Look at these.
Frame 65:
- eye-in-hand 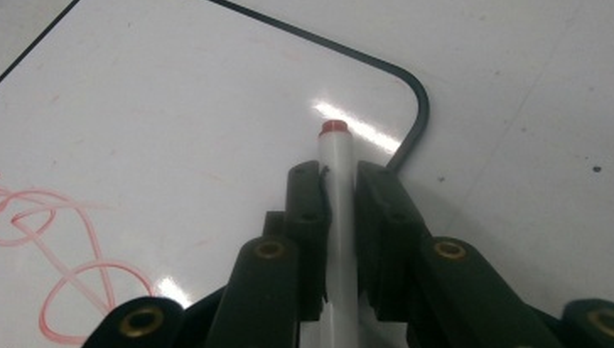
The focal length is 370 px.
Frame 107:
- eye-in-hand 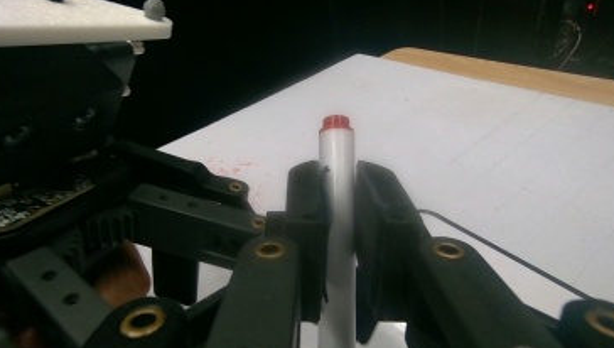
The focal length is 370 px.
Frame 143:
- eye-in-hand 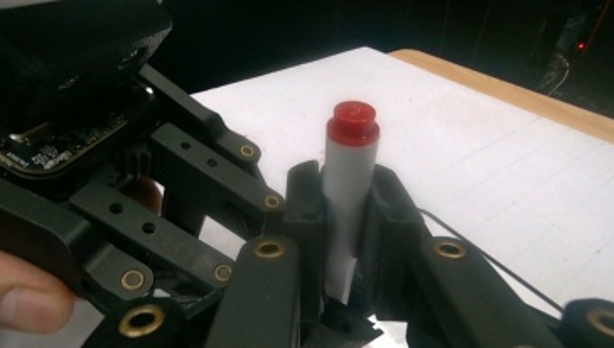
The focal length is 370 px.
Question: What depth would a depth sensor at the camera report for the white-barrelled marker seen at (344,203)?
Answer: 0.086 m

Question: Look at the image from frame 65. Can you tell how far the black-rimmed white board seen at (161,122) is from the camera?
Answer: 0.152 m

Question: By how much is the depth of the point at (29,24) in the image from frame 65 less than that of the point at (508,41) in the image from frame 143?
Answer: 1.179 m

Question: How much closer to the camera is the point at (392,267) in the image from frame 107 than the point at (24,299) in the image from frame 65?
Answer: 0.059 m

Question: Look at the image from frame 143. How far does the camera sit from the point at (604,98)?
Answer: 1.560 m

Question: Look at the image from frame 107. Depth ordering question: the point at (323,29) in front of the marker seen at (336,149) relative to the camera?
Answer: No

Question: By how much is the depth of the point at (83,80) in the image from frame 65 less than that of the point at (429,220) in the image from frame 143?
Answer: 0.085 m

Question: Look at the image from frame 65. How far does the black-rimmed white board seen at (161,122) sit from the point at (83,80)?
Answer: 0.058 m

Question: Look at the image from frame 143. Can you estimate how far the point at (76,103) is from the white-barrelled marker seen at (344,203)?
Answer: 0.088 m

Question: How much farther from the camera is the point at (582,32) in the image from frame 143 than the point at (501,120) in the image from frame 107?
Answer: 1.232 m

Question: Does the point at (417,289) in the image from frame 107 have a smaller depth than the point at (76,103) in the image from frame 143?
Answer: Yes

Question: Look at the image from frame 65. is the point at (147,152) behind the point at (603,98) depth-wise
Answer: Yes

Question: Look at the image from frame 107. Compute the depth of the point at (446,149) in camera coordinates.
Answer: 0.328 m

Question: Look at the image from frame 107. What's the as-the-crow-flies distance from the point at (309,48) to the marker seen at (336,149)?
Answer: 1.287 m

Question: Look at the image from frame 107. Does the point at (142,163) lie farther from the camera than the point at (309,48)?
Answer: No

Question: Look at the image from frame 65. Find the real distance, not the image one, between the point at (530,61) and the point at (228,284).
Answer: 0.122 m

